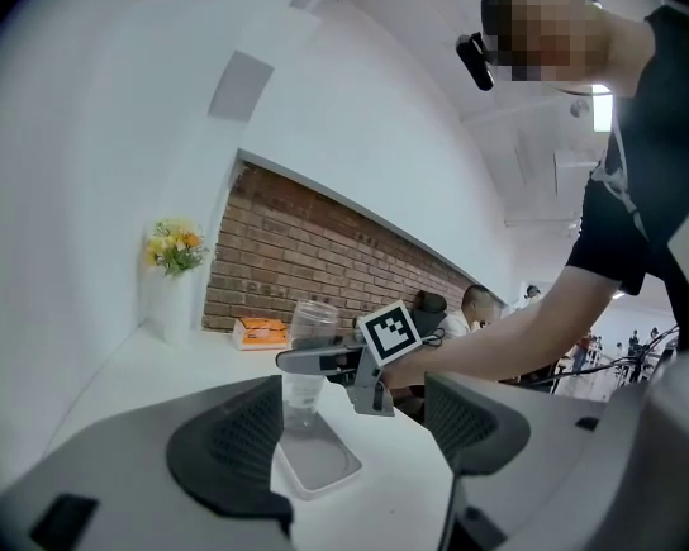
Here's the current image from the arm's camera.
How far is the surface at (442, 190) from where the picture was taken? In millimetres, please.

The depth is 1393 mm.

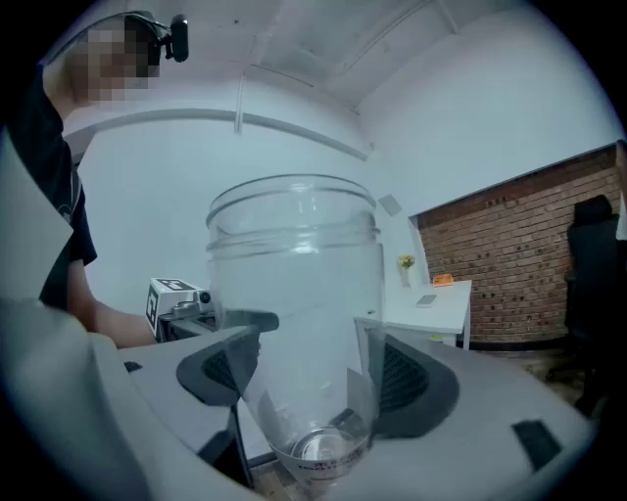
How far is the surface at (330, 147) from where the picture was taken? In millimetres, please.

The depth is 1123 mm.

